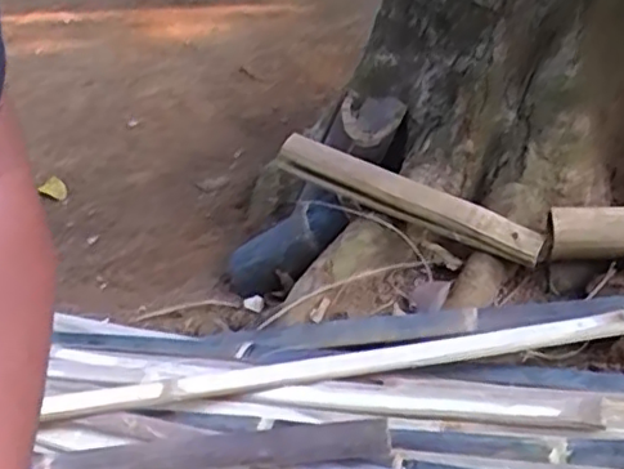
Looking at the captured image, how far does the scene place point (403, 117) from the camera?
1144 mm

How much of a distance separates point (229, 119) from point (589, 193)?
43.80 inches

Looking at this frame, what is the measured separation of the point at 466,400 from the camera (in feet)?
2.438

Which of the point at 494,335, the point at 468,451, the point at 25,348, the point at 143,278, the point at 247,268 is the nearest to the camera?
the point at 25,348

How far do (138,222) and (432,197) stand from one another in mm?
737

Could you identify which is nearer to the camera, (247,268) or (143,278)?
(247,268)

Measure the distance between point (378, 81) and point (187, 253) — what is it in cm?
46.1

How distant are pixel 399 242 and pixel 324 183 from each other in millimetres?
142

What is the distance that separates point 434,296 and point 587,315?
8.43 inches

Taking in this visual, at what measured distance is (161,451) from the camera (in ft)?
2.455

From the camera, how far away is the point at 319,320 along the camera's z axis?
969mm

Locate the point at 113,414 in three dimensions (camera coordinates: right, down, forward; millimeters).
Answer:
(-216, 196, 798)

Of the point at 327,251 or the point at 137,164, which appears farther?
the point at 137,164

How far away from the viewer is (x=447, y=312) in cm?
92.5

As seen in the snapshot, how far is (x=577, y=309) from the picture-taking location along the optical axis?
838 millimetres

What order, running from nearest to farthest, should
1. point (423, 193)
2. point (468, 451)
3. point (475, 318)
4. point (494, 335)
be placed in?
point (468, 451) → point (494, 335) → point (475, 318) → point (423, 193)

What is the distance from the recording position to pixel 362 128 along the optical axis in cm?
117.6

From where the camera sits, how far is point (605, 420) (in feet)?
2.155

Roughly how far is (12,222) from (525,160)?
0.865 meters

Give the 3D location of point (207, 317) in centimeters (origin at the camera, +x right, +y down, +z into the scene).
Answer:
(-16.4, 13.1, 114.5)

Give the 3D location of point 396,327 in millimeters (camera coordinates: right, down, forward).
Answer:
(108, 119, 912)

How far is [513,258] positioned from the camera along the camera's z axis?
97.1cm

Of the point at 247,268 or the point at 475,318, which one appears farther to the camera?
the point at 247,268
